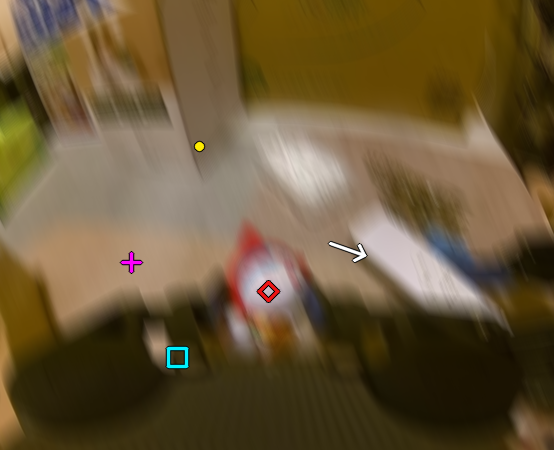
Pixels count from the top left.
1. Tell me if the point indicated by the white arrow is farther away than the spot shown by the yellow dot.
No
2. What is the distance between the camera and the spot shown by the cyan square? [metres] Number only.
0.060
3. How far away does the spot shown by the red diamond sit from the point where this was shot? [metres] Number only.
0.131
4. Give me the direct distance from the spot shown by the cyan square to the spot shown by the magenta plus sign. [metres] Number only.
0.160
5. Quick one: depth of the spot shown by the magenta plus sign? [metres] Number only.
0.192
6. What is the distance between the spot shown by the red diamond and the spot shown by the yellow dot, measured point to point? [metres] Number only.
0.173
